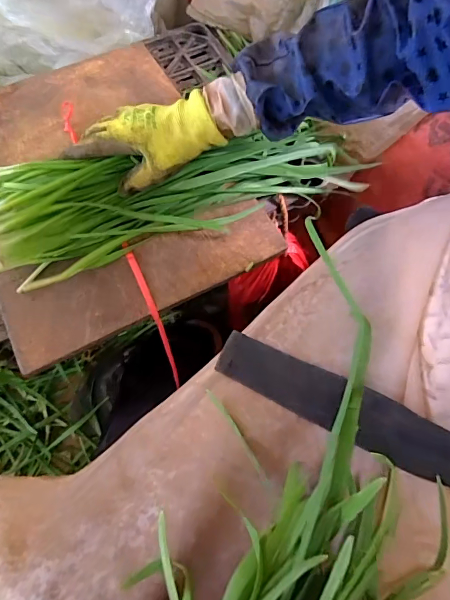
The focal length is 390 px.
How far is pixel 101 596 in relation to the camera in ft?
0.782

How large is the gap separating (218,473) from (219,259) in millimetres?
217

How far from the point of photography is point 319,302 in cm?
29.6

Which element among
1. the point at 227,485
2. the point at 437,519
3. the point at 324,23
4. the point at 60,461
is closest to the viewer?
the point at 437,519

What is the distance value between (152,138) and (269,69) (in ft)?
0.420

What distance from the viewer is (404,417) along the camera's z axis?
23.5 cm

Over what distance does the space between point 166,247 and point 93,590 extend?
275mm

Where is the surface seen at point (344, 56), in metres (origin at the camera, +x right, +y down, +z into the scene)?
(0.099, -0.208, 0.310)

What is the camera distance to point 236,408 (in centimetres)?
27.5

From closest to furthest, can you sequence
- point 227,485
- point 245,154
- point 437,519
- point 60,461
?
1. point 437,519
2. point 227,485
3. point 245,154
4. point 60,461

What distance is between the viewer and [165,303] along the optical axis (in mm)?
395

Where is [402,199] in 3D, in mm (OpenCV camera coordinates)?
(230, -145, 549)

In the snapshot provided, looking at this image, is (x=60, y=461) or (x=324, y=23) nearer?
(x=324, y=23)

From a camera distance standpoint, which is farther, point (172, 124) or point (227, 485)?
point (172, 124)

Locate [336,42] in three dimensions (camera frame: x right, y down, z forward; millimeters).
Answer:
(93, -222, 311)

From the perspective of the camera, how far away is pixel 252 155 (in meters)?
0.439

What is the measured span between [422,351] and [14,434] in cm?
54.8

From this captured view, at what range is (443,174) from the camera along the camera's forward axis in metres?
0.523

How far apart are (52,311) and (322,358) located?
255mm

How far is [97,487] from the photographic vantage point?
295 mm

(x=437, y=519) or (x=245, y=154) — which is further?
(x=245, y=154)

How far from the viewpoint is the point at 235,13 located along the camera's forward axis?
1.988 feet

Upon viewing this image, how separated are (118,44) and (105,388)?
0.611 metres
